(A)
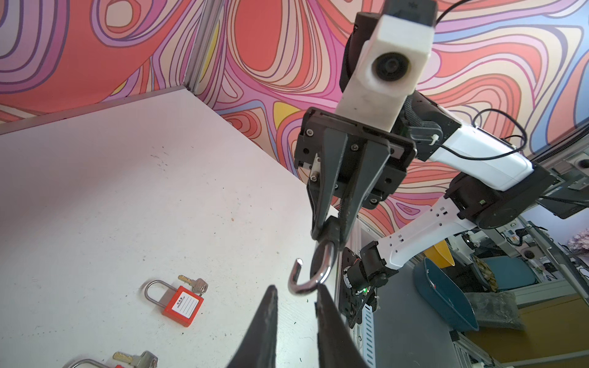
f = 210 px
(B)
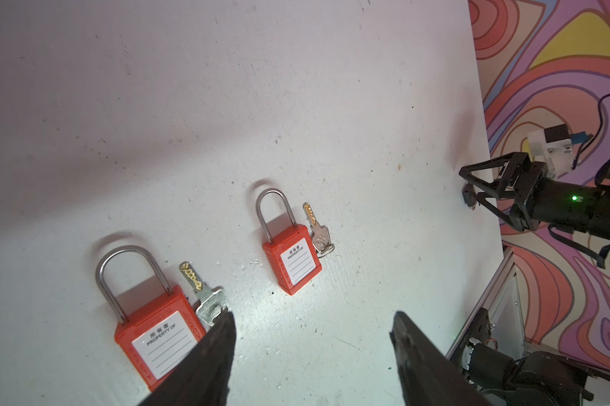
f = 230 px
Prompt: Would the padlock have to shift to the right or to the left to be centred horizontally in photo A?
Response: right

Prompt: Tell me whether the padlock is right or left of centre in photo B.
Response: left

